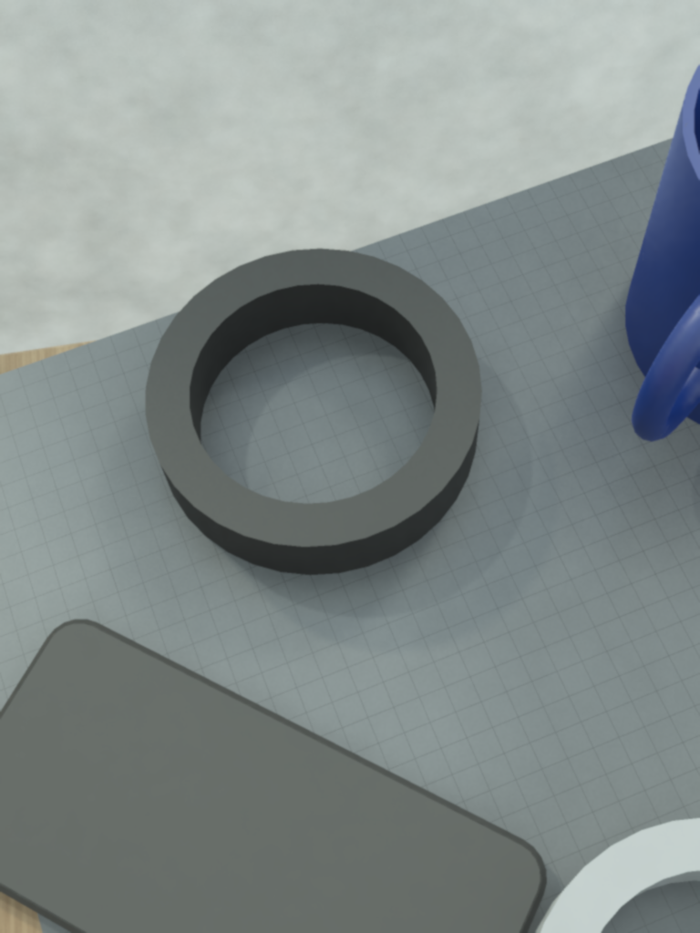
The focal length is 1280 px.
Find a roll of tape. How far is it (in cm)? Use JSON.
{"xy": [289, 303], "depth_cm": 41.5}
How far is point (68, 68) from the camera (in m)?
0.738
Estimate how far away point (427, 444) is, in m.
0.381
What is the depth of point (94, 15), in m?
0.705
